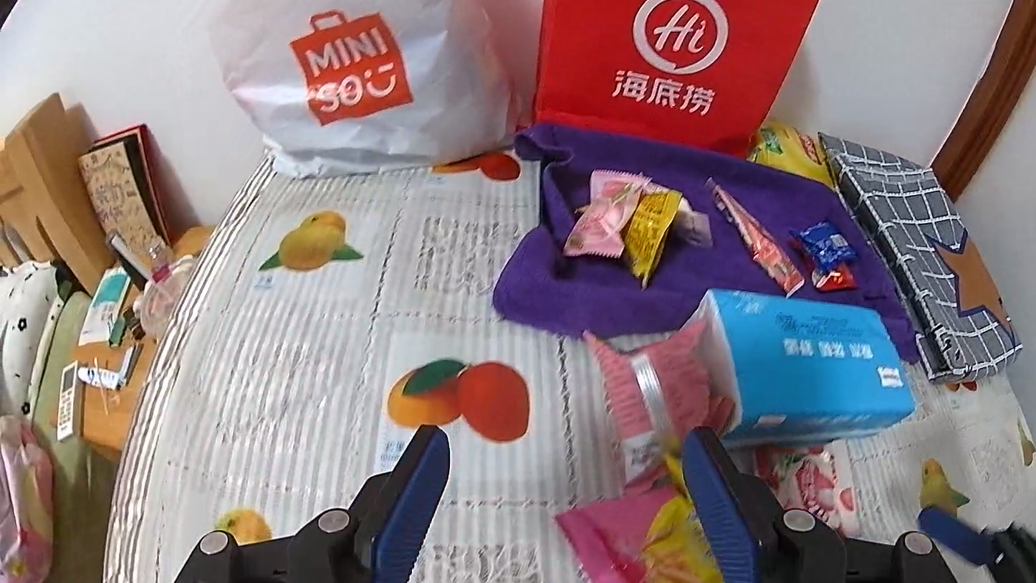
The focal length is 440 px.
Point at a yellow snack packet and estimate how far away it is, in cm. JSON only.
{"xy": [646, 231], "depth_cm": 30.3}
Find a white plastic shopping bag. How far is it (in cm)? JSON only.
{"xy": [348, 27], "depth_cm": 24.2}
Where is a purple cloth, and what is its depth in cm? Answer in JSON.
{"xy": [543, 290], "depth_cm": 26.6}
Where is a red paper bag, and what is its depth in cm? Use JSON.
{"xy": [674, 14], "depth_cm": 29.9}
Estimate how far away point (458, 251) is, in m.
0.319
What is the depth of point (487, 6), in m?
0.367
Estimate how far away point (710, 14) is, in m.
0.296
